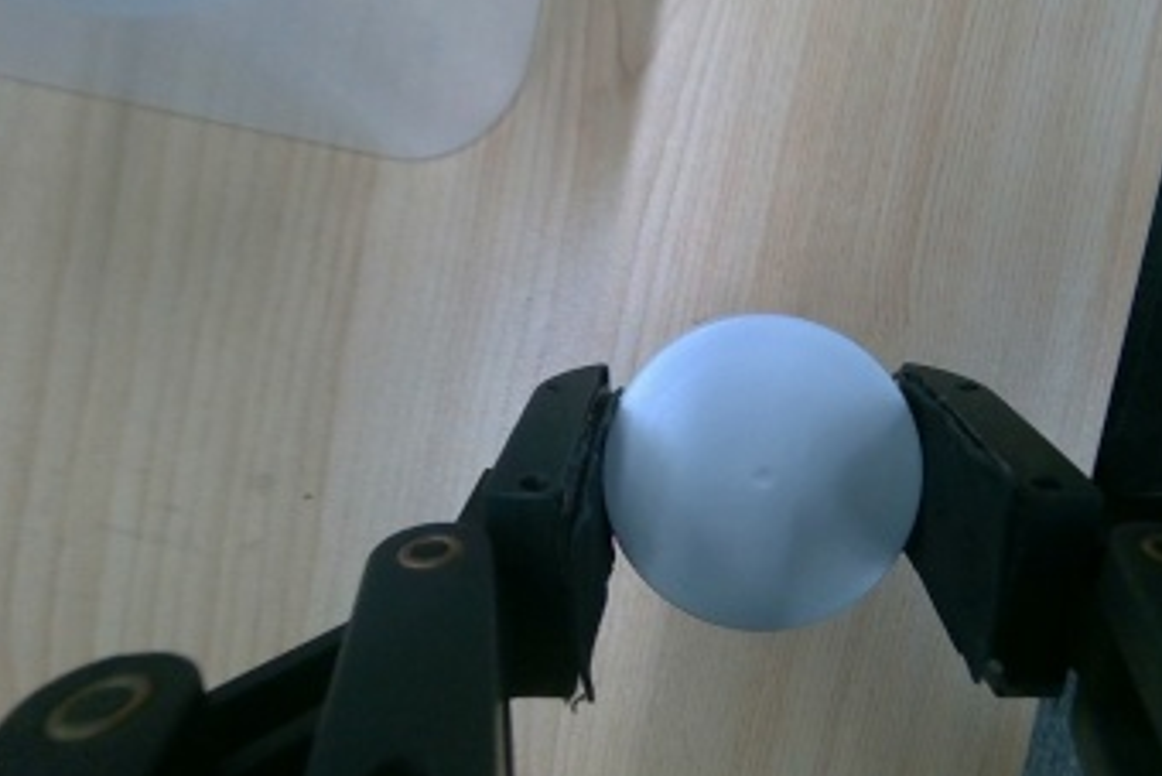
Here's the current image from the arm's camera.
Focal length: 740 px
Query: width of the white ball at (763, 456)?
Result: About 3.8 cm across.
